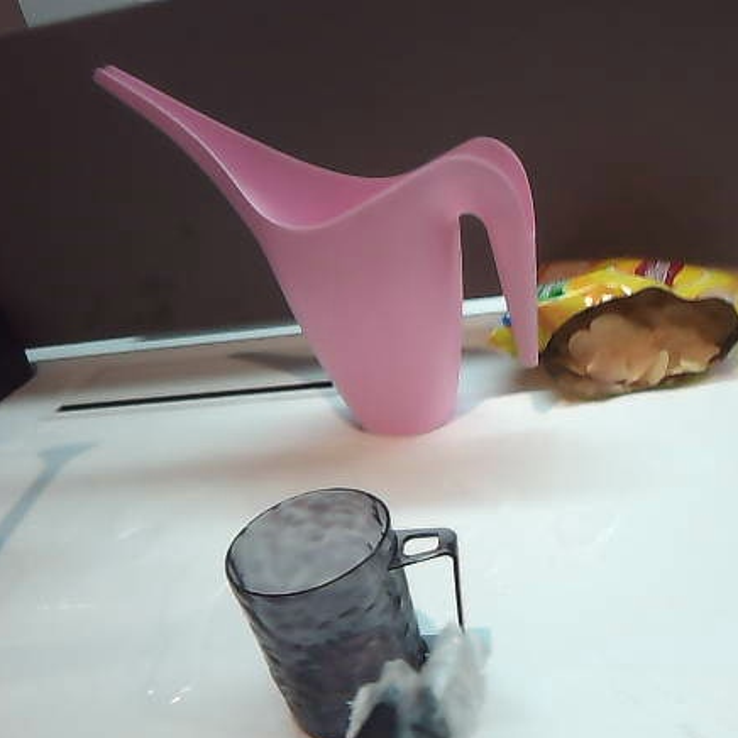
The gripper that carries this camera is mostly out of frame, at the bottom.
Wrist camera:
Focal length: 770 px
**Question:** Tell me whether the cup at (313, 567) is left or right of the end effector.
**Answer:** Left!

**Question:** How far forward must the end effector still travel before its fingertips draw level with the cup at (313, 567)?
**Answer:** 8.2 in or so.

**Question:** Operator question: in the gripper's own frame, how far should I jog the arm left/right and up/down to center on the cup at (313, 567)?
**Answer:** You'd move 2.9 in left and 6.9 in down.

